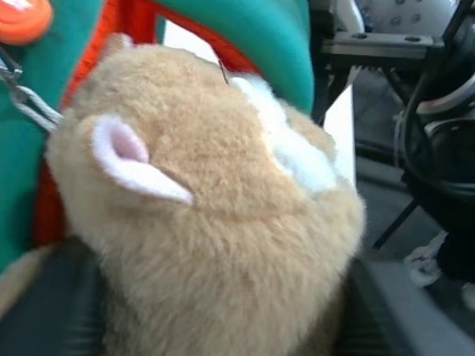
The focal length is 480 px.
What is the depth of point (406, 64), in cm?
23.9
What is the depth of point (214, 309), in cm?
7.4
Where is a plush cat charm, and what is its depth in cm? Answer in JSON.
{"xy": [208, 198], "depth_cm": 7.5}
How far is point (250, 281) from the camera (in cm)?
7.2
